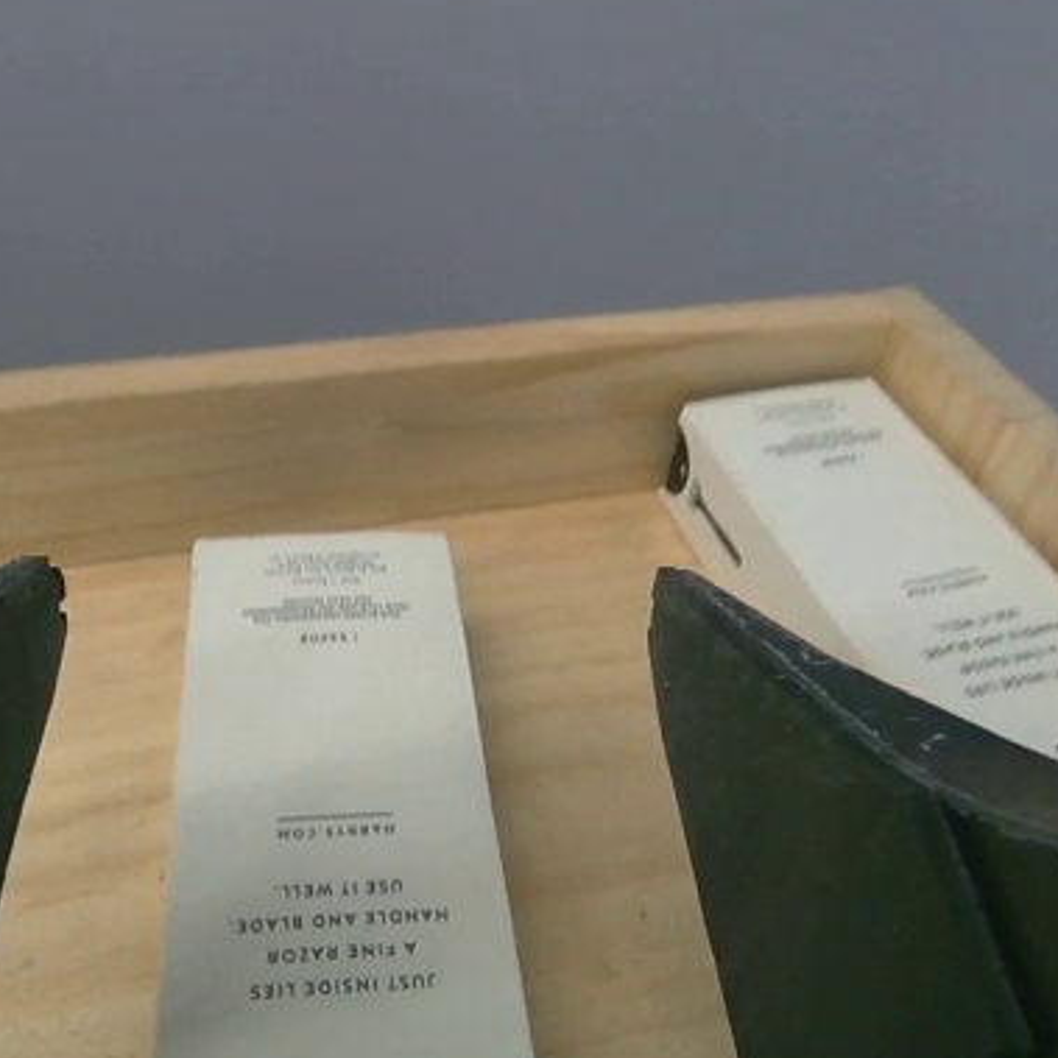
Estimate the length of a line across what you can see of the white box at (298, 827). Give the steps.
Actual span ≈ 5.5 cm
Endpoints: (174, 827), (495, 827)
Apparent span = 495 − 174 = 321 px
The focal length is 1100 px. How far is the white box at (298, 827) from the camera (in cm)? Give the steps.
Distance from the camera = focal length × actual span ÷ apparent span = 1100 × 5.5 ÷ 321 = 18.8 cm
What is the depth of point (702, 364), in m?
0.282
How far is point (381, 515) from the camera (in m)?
0.289
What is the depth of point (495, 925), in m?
0.173
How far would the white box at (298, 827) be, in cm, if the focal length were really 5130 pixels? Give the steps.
Distance from the camera = focal length × actual span ÷ apparent span = 5130 × 5.5 ÷ 321 = 87.9 cm
